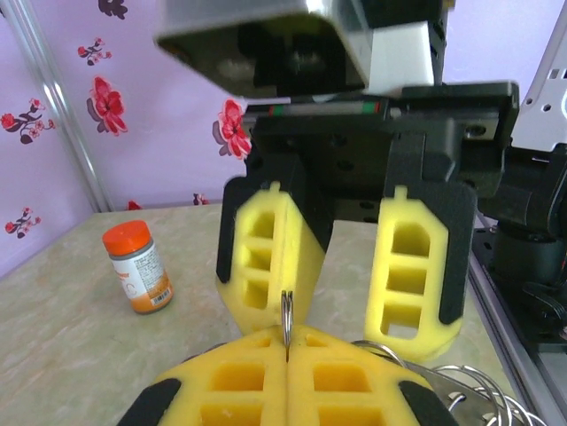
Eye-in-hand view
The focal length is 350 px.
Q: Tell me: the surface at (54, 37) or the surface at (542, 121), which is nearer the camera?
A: surface at (542, 121)
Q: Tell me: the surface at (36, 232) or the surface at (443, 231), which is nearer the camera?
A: surface at (443, 231)
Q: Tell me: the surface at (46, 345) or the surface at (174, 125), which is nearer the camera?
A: surface at (46, 345)
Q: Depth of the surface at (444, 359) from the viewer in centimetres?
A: 31.1
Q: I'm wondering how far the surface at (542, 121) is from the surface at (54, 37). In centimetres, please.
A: 81.5
